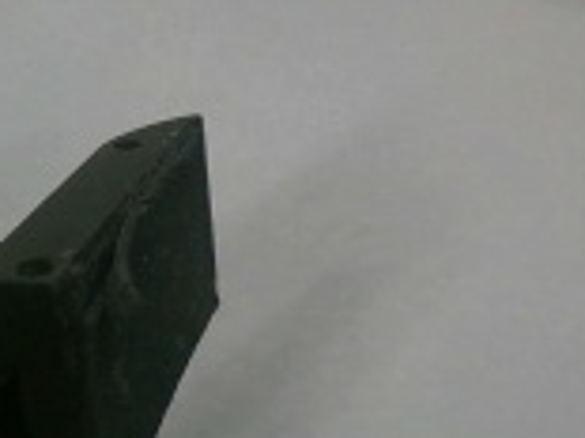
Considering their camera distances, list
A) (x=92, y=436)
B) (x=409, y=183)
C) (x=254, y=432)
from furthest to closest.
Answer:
(x=409, y=183)
(x=254, y=432)
(x=92, y=436)

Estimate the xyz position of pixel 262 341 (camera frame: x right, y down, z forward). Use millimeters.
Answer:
(-5, 22, 154)

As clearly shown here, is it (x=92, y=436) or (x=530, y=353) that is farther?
(x=530, y=353)

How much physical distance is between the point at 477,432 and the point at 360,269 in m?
0.038

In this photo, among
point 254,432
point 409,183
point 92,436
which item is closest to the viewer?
point 92,436

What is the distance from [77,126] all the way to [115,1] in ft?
0.107

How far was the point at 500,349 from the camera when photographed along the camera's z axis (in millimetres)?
165

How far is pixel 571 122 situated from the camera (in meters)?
0.197

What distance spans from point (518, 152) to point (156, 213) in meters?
0.126

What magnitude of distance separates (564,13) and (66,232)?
0.179 meters

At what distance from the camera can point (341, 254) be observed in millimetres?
166

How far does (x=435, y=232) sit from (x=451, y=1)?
2.67 inches

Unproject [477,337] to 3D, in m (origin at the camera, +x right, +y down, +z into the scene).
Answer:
(0.038, 0.024, 0.164)

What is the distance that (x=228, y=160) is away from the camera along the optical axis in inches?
6.65

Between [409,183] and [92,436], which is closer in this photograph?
[92,436]

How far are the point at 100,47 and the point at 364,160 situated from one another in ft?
0.195

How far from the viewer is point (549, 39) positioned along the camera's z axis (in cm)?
20.8

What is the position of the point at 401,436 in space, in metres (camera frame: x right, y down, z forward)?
(0.021, 0.040, 0.152)

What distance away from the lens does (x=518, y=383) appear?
16.2cm

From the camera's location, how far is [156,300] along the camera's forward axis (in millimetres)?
84

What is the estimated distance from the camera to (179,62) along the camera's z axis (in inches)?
6.96

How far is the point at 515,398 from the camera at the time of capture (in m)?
0.161
